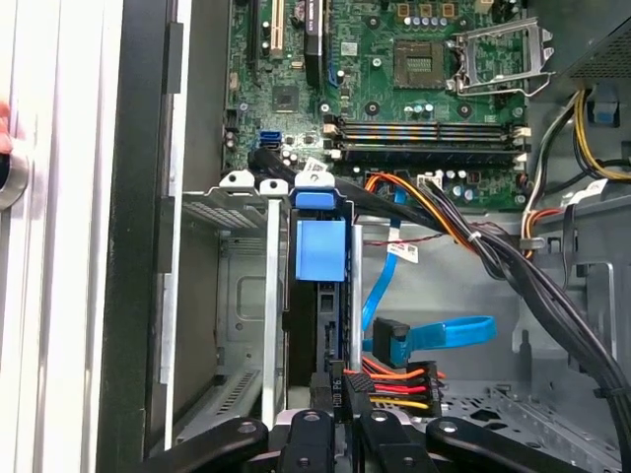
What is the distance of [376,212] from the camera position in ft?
0.847

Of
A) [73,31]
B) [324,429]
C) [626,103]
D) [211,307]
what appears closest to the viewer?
[324,429]

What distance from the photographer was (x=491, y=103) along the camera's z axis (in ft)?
1.039

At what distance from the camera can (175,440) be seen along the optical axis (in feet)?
0.566

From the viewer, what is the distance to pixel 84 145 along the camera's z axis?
0.341 meters

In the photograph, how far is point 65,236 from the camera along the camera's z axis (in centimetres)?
33.5

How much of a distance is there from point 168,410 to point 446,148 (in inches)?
9.53

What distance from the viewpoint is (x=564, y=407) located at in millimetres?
267

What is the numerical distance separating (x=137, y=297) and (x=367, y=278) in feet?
0.671

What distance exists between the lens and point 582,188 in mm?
317

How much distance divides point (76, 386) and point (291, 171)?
10.25 inches

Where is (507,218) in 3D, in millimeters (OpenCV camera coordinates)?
(158, -18, 317)

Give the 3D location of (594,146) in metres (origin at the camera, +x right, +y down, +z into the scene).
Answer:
(0.235, -0.079, 0.323)

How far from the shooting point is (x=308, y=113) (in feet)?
1.045

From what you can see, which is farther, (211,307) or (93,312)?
(93,312)

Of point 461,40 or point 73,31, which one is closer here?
point 461,40

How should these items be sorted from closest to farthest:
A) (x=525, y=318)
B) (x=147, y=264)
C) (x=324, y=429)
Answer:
(x=324, y=429)
(x=147, y=264)
(x=525, y=318)

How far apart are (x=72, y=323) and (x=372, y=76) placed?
12.84 inches

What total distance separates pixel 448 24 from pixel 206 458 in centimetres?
35.4

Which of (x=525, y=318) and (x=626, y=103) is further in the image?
(x=626, y=103)

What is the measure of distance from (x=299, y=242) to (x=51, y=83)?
32.1 centimetres

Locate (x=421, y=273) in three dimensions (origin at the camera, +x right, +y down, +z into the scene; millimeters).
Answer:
(90, 27, 326)

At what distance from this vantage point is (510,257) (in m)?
0.243
